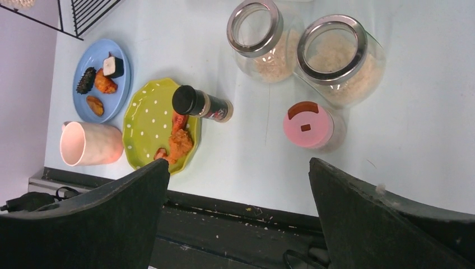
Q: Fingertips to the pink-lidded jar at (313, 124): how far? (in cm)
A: roughly 12.0 cm
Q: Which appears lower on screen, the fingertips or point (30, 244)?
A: point (30, 244)
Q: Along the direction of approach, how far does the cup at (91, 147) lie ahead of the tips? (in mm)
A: roughly 191 mm
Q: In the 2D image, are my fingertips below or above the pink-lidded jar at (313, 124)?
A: below
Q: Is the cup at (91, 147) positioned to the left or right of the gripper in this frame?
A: left
